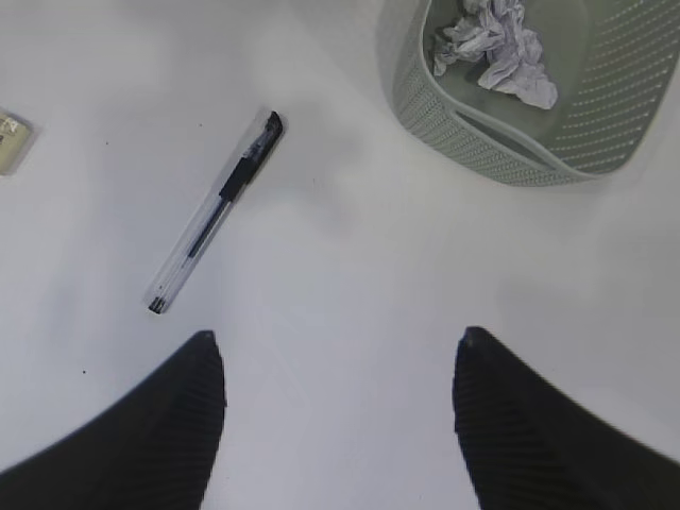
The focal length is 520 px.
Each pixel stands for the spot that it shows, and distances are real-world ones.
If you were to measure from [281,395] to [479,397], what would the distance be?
0.253m

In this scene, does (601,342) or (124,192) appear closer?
(124,192)

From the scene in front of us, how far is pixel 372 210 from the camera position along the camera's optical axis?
0.365m

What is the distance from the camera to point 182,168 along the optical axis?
1.117 feet

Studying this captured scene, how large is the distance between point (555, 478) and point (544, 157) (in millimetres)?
254

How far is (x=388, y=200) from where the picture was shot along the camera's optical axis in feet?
1.208

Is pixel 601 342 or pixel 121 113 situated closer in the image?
pixel 121 113

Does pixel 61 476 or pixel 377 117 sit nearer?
pixel 61 476

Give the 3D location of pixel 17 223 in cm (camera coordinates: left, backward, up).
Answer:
(19.5, -31.6, 0.7)

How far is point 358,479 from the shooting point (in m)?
0.340

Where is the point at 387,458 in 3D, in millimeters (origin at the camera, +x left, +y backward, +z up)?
(-30, -345, -147)

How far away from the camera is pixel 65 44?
0.334 meters

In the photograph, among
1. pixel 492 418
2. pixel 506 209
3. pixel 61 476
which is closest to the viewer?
pixel 61 476

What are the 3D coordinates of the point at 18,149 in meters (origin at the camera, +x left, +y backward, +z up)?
(0.196, -0.318, 0.052)

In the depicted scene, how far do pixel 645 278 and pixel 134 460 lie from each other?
423 millimetres

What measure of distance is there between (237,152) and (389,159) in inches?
4.18

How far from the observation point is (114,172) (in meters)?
0.331

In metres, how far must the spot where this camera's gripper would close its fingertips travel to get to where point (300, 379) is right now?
0.230

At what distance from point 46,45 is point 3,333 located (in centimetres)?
17.9

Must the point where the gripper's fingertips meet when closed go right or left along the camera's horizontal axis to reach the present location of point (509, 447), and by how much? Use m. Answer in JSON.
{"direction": "right", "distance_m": 0.029}

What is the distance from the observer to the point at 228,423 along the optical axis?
0.328 metres

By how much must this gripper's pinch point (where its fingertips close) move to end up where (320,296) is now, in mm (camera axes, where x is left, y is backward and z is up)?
(14, -228, -16)

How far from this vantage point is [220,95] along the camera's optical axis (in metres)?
0.352

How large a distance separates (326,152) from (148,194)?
4.76 inches

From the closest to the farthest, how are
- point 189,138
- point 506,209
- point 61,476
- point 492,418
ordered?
point 61,476 → point 492,418 → point 189,138 → point 506,209

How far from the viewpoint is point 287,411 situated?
33.5 centimetres

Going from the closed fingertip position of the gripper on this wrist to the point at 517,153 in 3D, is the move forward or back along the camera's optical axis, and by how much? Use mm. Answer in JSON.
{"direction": "forward", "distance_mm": 183}
